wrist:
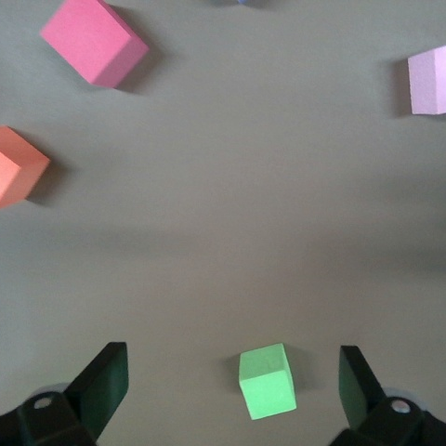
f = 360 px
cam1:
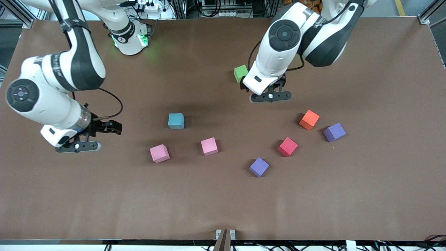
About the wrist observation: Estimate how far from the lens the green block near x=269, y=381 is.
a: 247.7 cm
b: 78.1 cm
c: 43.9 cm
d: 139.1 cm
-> c: 43.9 cm
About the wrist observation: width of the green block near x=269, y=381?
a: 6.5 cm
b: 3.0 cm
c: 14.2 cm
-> a: 6.5 cm
